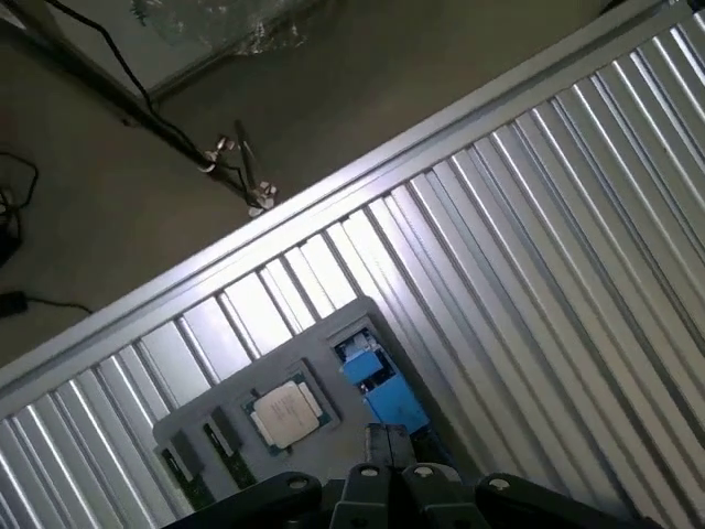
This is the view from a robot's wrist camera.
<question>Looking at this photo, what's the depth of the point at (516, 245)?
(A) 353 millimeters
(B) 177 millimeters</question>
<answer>(A)</answer>
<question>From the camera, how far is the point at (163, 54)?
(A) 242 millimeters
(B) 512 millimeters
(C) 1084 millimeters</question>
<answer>(C)</answer>
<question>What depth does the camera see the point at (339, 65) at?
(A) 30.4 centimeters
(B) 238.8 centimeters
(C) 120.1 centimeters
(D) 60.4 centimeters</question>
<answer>(C)</answer>
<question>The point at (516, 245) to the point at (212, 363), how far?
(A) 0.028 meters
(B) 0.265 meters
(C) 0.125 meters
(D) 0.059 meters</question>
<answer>(B)</answer>
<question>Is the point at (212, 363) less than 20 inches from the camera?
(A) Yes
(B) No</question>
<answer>(A)</answer>
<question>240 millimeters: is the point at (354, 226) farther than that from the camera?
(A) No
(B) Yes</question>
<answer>(B)</answer>
